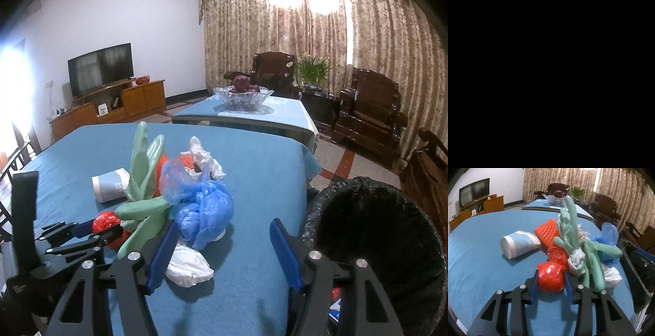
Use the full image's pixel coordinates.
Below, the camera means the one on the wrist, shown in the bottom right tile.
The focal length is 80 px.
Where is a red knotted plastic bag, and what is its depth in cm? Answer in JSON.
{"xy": [550, 277], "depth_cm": 10.8}
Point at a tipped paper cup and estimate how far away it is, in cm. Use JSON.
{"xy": [518, 244], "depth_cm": 16.0}
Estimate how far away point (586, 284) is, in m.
0.126
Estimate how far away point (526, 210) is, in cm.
44.8
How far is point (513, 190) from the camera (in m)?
2.333
